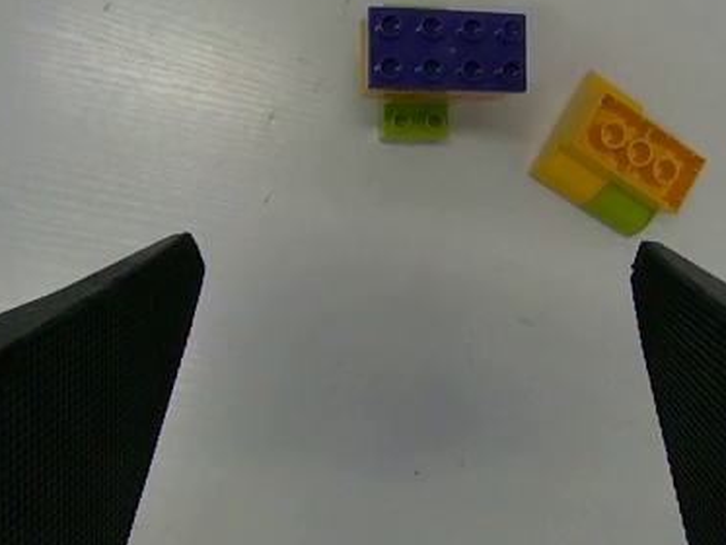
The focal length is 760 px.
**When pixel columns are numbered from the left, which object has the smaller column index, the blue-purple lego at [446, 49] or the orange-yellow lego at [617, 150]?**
The blue-purple lego

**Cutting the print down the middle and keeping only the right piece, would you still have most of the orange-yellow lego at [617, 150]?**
Yes

